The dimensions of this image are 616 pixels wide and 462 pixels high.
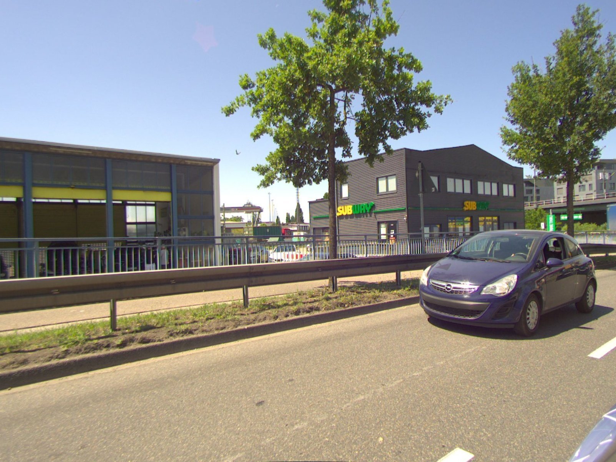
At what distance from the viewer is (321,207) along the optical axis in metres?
32.4

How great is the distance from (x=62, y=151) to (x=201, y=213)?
7.03 m

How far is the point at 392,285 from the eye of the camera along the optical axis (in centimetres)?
862

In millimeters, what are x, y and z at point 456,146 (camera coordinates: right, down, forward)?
(11293, -6224, 29094)

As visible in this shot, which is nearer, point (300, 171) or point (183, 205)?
point (300, 171)

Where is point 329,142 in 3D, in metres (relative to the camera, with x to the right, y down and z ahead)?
(0.45, -1.80, 8.10)

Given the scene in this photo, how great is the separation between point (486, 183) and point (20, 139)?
3160 cm

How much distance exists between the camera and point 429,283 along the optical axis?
5.91 meters

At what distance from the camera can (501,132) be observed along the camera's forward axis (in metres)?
16.8

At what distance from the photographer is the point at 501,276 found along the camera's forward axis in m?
5.36

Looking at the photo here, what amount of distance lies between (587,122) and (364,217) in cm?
1634

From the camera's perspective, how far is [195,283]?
532cm

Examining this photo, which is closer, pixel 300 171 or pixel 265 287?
pixel 300 171

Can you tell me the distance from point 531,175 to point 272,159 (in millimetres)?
11887

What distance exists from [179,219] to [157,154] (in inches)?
135

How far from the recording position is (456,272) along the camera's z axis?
5.70 m

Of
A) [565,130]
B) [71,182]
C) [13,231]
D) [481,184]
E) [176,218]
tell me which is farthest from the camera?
[481,184]

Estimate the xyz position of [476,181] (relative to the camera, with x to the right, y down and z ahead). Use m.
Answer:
(13.58, -3.87, 30.81)

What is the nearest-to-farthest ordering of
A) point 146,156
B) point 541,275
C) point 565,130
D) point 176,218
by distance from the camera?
1. point 541,275
2. point 565,130
3. point 146,156
4. point 176,218

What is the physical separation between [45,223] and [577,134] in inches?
1155

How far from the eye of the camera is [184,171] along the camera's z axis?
67.8 feet

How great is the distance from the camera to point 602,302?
306 inches

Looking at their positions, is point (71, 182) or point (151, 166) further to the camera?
point (151, 166)
